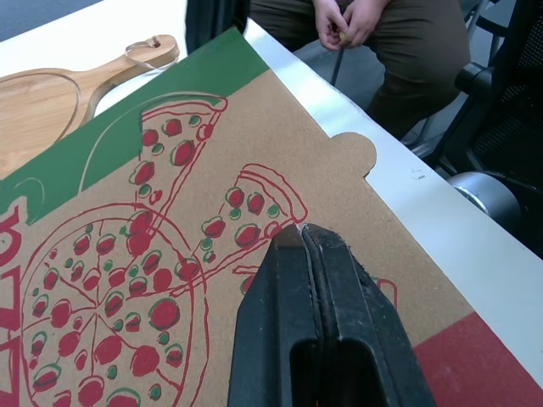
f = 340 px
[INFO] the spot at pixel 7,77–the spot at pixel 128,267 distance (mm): 380
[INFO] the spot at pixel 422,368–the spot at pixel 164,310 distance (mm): 80
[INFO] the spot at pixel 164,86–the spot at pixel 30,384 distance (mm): 140
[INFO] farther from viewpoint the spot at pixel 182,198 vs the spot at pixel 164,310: spot at pixel 182,198
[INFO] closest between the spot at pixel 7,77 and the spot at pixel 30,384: spot at pixel 30,384
